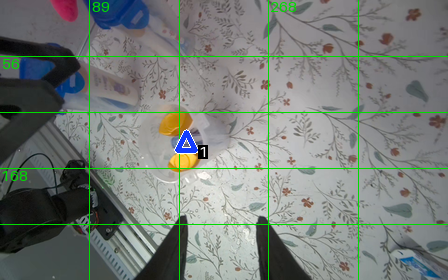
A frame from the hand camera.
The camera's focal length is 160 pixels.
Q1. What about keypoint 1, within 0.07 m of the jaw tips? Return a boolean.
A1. False

